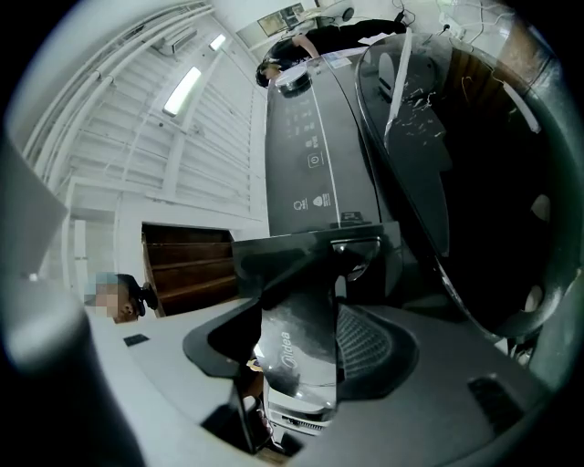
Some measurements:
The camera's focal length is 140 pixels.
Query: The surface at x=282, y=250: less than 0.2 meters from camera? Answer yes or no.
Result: Yes.
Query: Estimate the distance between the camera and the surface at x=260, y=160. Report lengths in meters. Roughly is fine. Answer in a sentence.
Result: The image puts the surface at x=260, y=160 at a depth of 3.2 meters.
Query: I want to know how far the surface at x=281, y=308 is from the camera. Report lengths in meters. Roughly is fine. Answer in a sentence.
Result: Judging by eye, the surface at x=281, y=308 is 0.1 meters from the camera.
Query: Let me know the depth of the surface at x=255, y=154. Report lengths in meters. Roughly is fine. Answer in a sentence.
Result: The surface at x=255, y=154 appears at a camera distance of 3.0 meters.
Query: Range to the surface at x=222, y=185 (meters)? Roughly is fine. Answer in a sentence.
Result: Measured from the camera, the surface at x=222, y=185 is 2.2 meters away.
